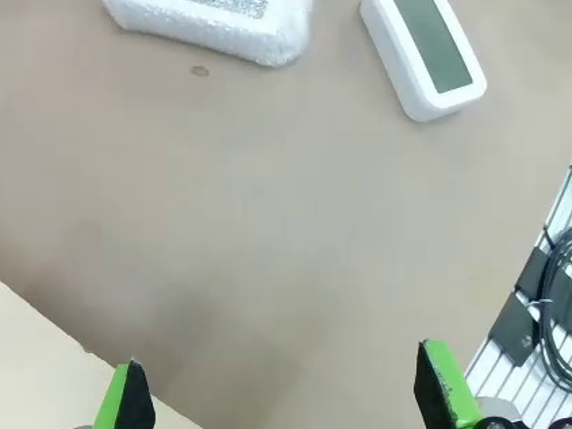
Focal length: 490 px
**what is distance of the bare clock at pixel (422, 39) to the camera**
401 mm

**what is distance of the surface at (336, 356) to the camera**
408 mm

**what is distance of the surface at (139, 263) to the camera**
391 mm

